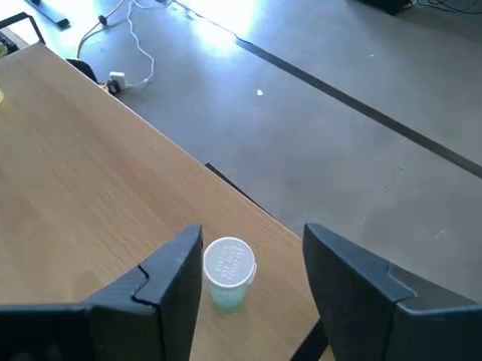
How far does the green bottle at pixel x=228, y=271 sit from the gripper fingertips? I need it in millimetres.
About 55 millimetres

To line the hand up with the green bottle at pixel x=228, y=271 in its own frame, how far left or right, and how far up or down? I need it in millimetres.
Left 10 millimetres, down 41 millimetres

